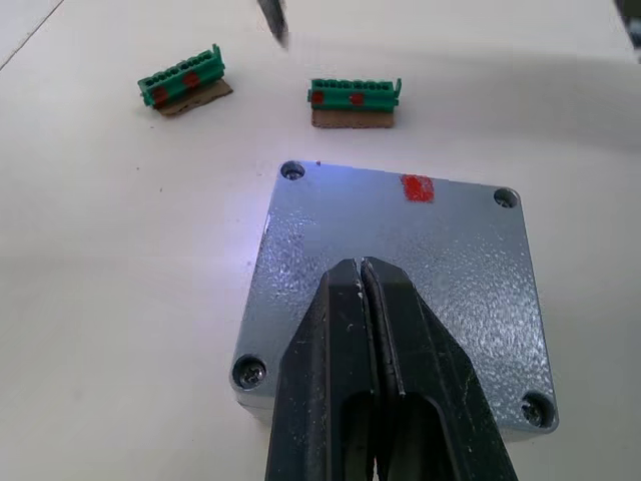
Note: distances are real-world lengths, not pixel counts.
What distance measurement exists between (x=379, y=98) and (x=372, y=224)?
10.9 centimetres

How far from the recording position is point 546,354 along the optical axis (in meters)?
0.097

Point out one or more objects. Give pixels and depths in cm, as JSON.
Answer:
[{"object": "lid", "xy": [401, 251], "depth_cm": 10.8}]

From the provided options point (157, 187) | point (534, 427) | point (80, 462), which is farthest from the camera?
point (157, 187)

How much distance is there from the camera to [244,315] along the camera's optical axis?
100 mm

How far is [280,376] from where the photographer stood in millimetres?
70

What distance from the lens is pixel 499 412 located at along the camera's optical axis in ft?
0.297

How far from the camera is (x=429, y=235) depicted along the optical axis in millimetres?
112

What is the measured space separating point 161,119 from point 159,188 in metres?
0.046

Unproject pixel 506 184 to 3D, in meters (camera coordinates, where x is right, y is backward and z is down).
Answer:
(0.088, -0.186, -0.026)

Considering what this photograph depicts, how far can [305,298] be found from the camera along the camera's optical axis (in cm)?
10.0

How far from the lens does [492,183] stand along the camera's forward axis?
18.7 cm

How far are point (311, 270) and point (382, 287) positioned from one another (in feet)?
0.078

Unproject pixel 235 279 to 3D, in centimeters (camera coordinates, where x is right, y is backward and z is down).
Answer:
(-3.2, -15.0, 1.5)

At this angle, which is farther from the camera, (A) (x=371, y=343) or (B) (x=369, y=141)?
(B) (x=369, y=141)

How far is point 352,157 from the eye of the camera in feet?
0.634

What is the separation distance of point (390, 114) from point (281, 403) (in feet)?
0.572

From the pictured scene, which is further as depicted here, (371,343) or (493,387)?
(493,387)
